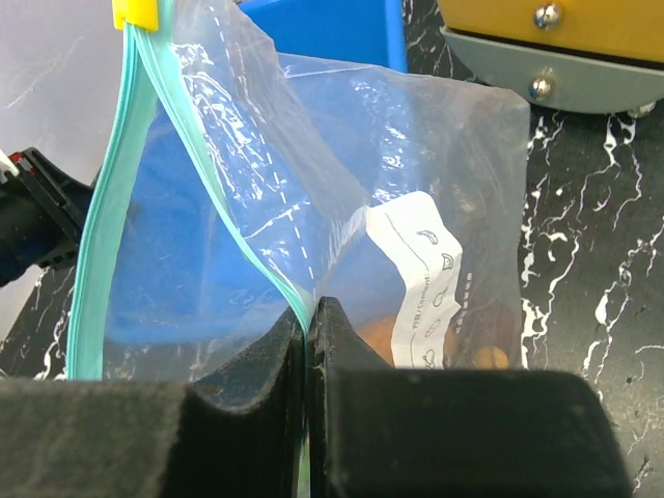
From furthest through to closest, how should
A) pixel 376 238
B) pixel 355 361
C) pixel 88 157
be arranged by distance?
pixel 88 157, pixel 376 238, pixel 355 361

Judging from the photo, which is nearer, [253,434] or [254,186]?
[253,434]

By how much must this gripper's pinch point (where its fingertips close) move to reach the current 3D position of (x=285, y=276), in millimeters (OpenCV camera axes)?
(-5, -12, -33)

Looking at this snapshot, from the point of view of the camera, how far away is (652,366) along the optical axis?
356 mm

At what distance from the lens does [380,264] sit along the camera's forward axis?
0.176m

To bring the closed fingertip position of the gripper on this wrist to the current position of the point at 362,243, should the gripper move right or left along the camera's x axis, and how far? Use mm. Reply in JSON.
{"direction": "right", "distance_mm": 19}

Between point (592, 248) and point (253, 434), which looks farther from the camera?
point (592, 248)

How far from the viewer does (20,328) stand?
26.98 inches

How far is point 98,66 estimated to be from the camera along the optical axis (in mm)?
749

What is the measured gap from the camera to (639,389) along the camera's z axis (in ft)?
1.161

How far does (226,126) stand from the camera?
0.403ft

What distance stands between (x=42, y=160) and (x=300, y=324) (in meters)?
0.344

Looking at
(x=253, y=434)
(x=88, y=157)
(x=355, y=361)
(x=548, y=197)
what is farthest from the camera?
(x=88, y=157)

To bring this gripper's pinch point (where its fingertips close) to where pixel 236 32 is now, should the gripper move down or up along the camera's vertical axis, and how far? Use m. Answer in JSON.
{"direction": "up", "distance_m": 0.085}

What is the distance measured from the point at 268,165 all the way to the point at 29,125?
74.0 centimetres

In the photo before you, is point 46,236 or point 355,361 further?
point 46,236

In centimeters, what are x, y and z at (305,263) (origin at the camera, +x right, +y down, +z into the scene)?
(-0.7, 0.4, 12.2)

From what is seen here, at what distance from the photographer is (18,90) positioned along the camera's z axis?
665 millimetres

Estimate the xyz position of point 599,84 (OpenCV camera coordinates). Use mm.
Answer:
(233, -144, 389)

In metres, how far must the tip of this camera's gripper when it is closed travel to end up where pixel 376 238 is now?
0.045

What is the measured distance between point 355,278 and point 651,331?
12.88 inches

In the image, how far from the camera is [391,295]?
0.578 ft

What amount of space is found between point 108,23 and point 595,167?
0.760m

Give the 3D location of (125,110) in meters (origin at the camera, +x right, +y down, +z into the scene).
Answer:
(-0.056, -0.038, 0.122)

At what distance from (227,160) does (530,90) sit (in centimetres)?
40.5

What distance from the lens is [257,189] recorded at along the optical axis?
121mm

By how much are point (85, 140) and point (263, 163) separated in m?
0.774
